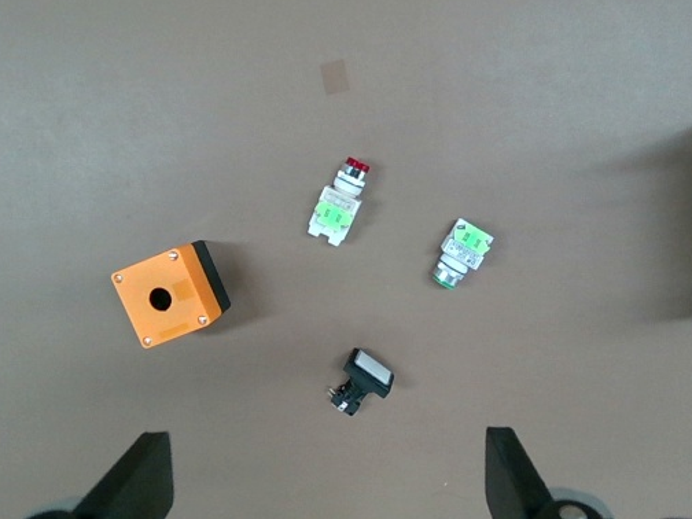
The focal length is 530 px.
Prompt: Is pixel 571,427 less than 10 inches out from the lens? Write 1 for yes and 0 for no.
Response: 0

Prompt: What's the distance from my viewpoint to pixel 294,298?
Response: It's 21.4 inches away.

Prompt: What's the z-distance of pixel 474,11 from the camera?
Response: It's about 18.9 inches away.

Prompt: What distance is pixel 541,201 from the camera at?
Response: Estimated at 19.8 inches.

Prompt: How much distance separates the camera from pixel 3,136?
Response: Depth: 21.4 inches.

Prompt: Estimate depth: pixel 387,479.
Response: Roughly 22.3 inches.

